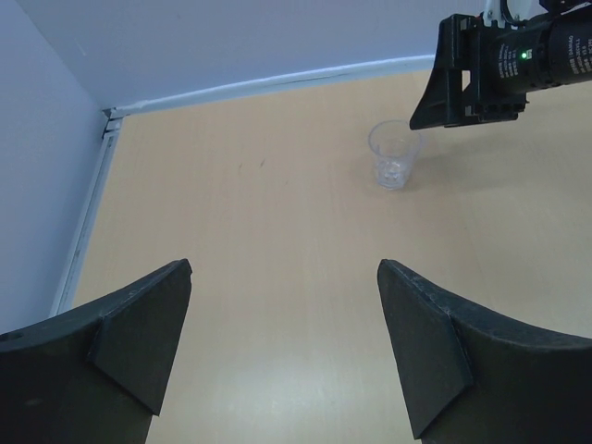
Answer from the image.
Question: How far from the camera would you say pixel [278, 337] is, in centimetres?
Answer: 40.1 centimetres

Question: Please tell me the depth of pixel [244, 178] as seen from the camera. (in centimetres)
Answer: 52.5 centimetres

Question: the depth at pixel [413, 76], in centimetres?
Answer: 58.8 centimetres

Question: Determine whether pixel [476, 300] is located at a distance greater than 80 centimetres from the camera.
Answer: No

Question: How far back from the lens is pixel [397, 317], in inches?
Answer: 5.1 inches

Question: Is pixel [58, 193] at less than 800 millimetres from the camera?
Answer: Yes

